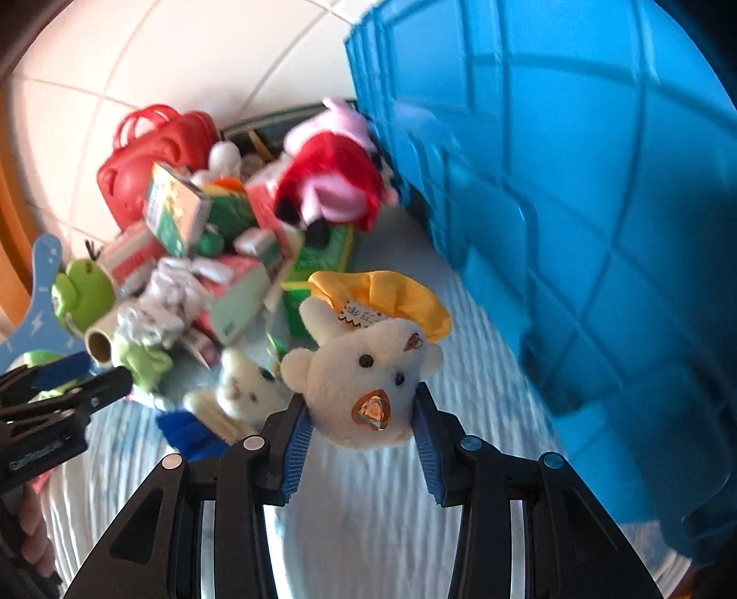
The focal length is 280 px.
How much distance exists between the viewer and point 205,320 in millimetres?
222

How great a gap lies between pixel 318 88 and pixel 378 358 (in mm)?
658

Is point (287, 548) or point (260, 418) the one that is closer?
point (287, 548)

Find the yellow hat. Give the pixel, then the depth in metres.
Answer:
(403, 298), 0.137 metres

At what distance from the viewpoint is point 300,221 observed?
26.0 cm

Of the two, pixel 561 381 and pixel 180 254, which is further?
pixel 180 254

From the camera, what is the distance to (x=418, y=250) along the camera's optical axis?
32.6 cm

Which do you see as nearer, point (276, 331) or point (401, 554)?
point (401, 554)

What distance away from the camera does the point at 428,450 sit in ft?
0.264

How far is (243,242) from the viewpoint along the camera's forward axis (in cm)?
28.4

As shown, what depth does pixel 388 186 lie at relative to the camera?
25.2 cm

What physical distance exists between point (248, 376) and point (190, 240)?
16.9 cm

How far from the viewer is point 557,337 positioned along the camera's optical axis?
9.6cm

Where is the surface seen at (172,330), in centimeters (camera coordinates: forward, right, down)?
(19.5, -15.6, 1.4)

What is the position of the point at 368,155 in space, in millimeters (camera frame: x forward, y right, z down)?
(244, 5, -153)

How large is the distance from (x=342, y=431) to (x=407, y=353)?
0.121ft

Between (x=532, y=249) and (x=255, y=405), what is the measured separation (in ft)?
0.602

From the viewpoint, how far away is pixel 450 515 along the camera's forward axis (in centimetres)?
13.7
